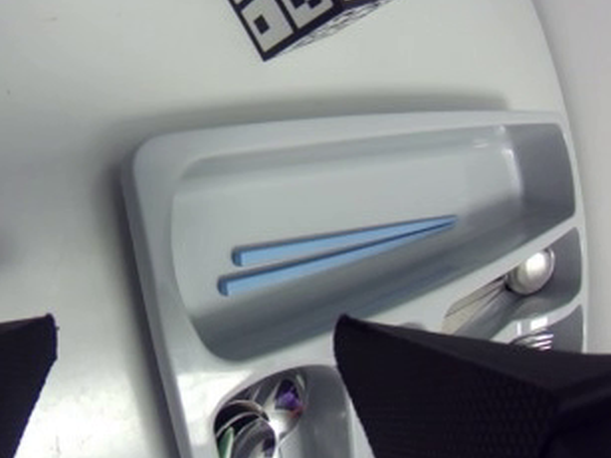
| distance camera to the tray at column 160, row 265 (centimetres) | 14.0 |
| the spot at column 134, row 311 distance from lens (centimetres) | 16.4 |
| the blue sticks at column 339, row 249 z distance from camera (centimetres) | 22.8 |
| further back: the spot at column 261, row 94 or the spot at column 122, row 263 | spot at column 261, row 94 |
